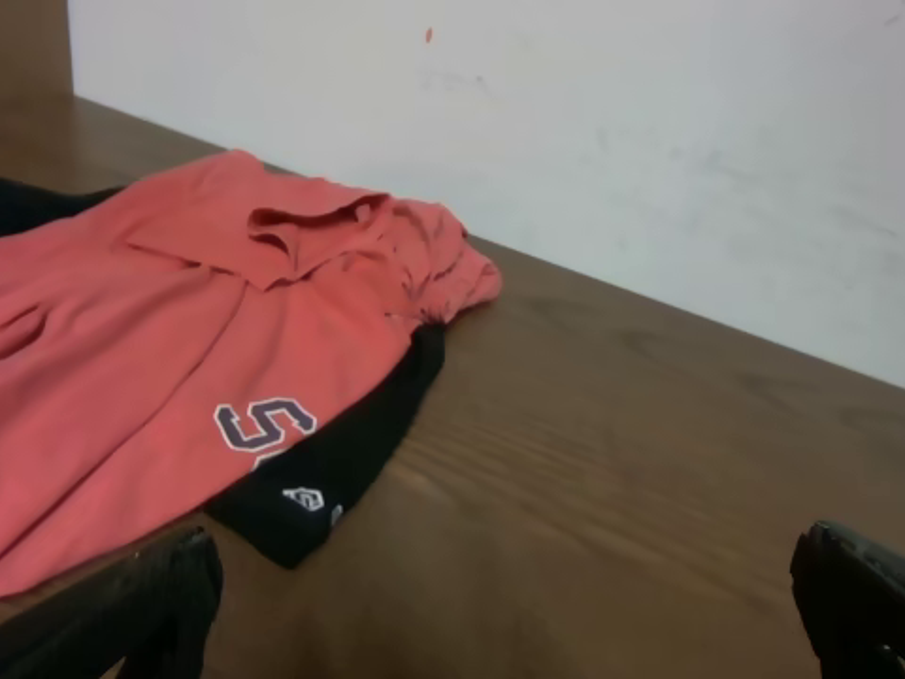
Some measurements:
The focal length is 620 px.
Q: Determine the left-right offset of the T-shirt at pixel (x=72, y=359) from the fingertips. Measure in millimetres. No need to be exact. Say it as you would aloud.
A: Two hundred five millimetres left.
Q: How far is it from the fingertips to the black garment at pixel (x=345, y=453), in millimetres? No need to be exact. Say it as you would aloud.
A: Two hundred forty-two millimetres.
